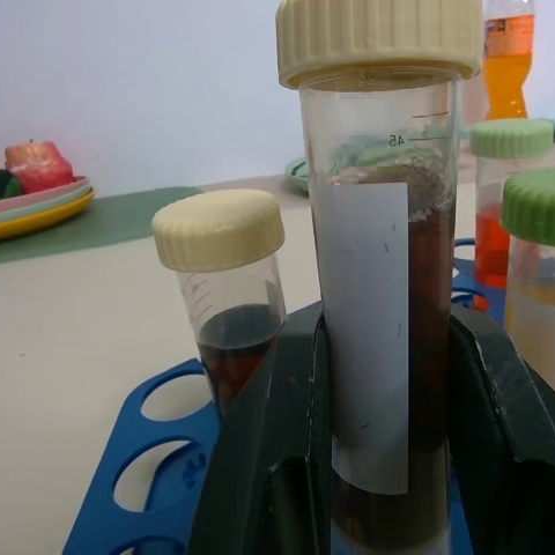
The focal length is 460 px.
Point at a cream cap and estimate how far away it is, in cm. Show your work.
Location: (222, 230)
Edge pixels: (156, 243), (280, 218)
Size in the image = sqrt((280 - 156)^2 + (243 - 218)^2) = 126 px
Physical size: about 3.2 cm
Distance = focal length * physical size / size in the image = 460 * 3.2 / 126 = 11.7 cm
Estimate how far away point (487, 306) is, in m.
0.206
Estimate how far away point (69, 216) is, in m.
0.544
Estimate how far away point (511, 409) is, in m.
0.062
